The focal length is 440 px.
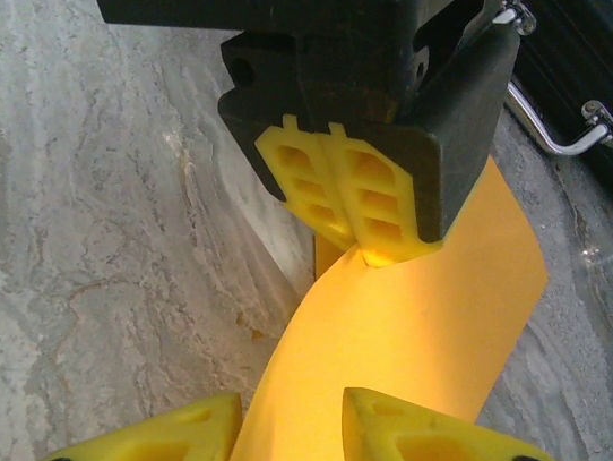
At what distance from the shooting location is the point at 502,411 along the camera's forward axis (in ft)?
0.62

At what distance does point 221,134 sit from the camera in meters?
0.17

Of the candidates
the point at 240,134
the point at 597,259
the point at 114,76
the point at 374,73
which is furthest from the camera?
the point at 597,259

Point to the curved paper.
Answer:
(423, 335)

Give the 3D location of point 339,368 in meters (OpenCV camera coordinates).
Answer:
(0.010, 0.042, 0.135)

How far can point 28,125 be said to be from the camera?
0.14 meters

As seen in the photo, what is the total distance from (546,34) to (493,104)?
0.24 meters

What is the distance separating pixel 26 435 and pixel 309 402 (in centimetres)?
7.4

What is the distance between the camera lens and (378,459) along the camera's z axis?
6.3 cm

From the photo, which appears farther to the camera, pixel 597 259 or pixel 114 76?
pixel 597 259

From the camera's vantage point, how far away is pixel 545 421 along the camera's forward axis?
20.0cm

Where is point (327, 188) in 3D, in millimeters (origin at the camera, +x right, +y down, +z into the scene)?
(5, -10, 108)

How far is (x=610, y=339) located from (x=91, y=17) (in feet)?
1.00

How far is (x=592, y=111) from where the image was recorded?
299 millimetres

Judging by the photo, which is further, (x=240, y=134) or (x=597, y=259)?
(x=597, y=259)

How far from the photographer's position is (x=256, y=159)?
0.368ft

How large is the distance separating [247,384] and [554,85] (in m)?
0.29

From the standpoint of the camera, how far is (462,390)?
17.1 centimetres
